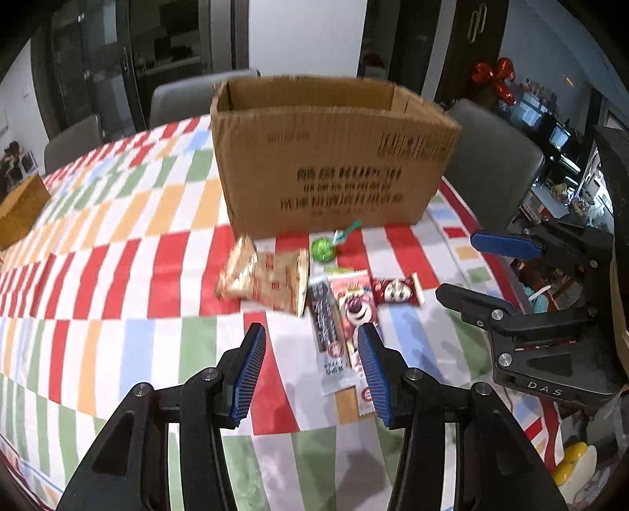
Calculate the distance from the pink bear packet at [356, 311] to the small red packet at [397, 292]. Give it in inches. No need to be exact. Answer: Around 2 inches.
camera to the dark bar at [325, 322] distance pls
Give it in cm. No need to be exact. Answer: Around 20 centimeters.
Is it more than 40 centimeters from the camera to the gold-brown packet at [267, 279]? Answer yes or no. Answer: No.
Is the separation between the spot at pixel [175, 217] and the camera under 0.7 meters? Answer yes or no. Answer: Yes.
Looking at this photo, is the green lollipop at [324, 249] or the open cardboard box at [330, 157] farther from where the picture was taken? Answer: The green lollipop.
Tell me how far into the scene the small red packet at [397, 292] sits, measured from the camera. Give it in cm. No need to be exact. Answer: Around 22 centimeters.
